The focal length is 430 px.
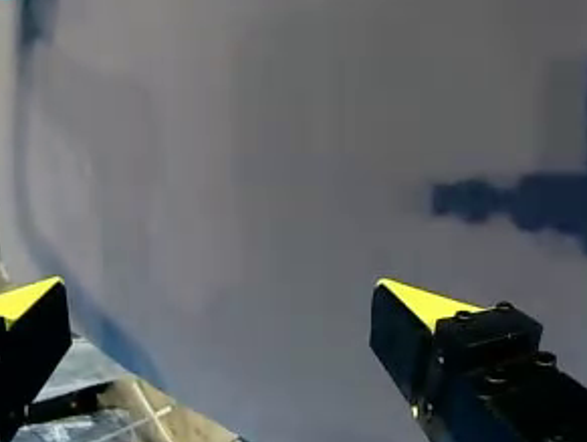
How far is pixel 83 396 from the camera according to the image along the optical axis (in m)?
2.544

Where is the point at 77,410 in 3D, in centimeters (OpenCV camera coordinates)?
(-140.6, 141.2, 249.6)

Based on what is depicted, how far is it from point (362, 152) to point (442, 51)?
0.090 m

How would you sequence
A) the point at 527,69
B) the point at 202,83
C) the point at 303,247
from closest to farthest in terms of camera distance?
the point at 527,69 < the point at 303,247 < the point at 202,83

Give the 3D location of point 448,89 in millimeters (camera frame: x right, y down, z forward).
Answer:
(101, -78, 248)

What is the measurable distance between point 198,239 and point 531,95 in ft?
1.044

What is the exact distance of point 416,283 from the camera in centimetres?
28.9

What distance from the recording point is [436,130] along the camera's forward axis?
25.9 centimetres

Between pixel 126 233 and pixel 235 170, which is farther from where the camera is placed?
pixel 126 233

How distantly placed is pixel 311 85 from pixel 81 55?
0.370m

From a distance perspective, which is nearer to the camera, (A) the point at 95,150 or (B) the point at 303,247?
(B) the point at 303,247

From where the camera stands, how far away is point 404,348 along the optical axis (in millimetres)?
102

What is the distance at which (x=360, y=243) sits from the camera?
0.309 meters

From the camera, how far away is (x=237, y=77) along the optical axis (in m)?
0.342

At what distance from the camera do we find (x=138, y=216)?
0.467 metres

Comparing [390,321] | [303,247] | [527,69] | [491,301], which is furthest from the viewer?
[303,247]

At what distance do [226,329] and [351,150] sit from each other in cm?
22.5

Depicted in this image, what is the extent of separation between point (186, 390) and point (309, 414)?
0.593 feet

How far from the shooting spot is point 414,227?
0.928 feet

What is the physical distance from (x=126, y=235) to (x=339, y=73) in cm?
33.7

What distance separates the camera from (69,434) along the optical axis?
2073 mm

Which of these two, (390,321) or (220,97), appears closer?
(390,321)

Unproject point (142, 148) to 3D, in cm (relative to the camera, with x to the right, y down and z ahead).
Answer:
(-16.5, -7.7, 43.8)
